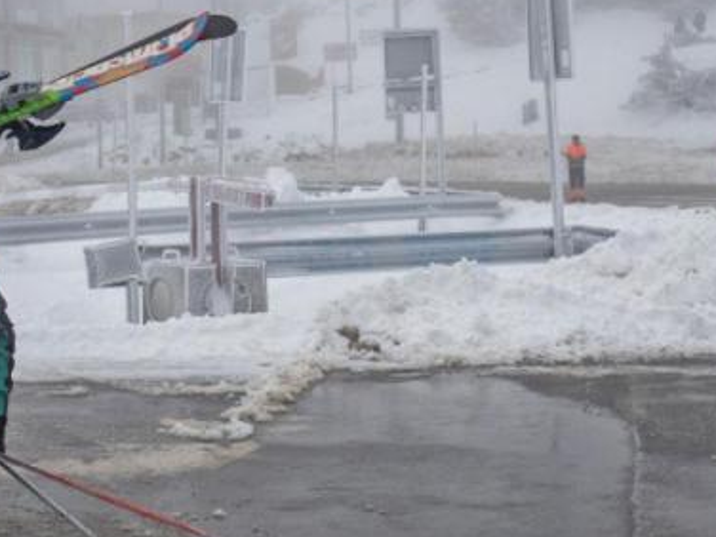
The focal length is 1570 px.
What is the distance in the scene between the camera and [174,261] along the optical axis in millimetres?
14173

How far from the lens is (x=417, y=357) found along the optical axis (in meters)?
12.1

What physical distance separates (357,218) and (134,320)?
9096 millimetres

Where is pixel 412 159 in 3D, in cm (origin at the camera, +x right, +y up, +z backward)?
(191, 385, -5522)

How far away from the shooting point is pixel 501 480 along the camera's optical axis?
8.03 m

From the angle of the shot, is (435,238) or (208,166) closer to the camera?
(435,238)

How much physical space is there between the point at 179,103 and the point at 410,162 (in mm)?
21333

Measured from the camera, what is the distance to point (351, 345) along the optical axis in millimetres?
12487

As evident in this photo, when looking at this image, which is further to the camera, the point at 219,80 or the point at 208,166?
the point at 208,166

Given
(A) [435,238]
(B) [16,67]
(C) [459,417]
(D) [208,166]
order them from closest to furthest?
1. (C) [459,417]
2. (A) [435,238]
3. (D) [208,166]
4. (B) [16,67]

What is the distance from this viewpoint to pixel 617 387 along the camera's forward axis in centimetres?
1083

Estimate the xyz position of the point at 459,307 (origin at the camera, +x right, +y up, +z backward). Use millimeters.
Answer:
(862, -331, -13272)

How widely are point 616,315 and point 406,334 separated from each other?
186cm

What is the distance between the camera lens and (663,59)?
63239 mm

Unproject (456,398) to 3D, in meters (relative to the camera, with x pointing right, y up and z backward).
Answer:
(0.65, -0.87, -10.47)

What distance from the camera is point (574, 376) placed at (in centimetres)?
1135

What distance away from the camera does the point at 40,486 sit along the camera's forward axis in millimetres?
7888

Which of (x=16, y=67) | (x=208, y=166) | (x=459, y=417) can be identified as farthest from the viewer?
(x=16, y=67)

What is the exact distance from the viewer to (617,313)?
13159mm

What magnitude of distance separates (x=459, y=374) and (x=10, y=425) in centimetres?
348

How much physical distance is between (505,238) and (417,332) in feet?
17.2

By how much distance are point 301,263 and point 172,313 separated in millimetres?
2633

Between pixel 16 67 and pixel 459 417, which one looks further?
pixel 16 67
